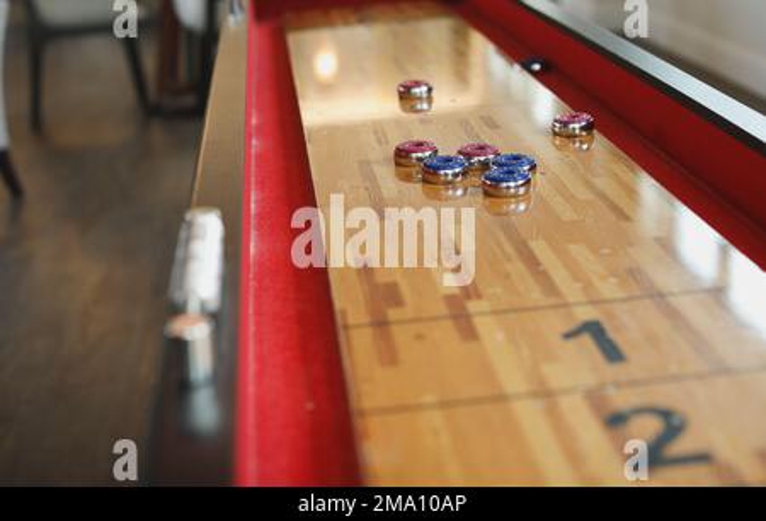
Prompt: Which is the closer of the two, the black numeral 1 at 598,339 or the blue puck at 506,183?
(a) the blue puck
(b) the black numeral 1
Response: b

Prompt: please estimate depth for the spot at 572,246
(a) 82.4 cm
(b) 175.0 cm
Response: b

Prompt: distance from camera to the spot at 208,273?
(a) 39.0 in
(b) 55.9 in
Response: b

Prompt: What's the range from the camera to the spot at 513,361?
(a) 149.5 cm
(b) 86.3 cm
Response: a

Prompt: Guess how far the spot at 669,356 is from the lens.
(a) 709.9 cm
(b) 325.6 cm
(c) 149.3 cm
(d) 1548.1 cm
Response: c

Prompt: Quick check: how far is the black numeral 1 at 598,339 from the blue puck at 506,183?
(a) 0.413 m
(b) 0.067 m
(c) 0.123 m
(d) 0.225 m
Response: a

